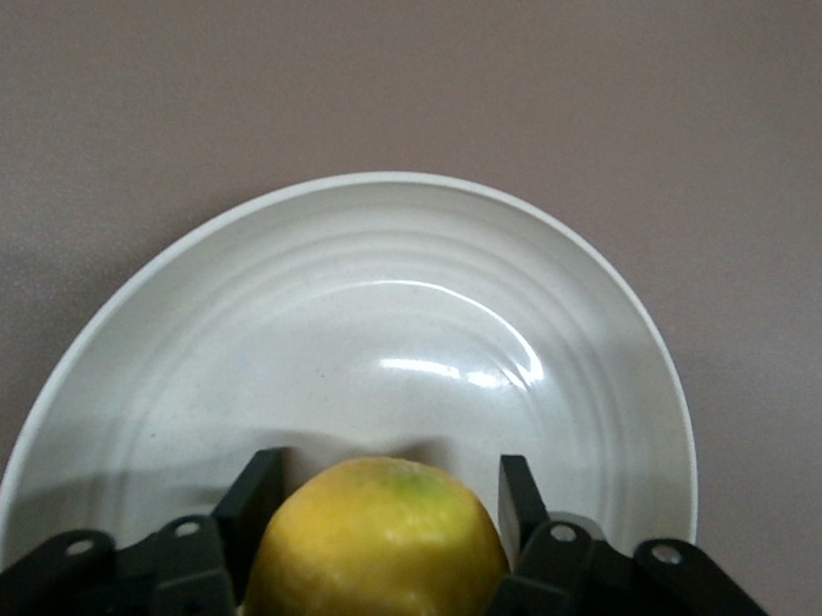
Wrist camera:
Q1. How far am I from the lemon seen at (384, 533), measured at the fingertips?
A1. 0.050 meters.

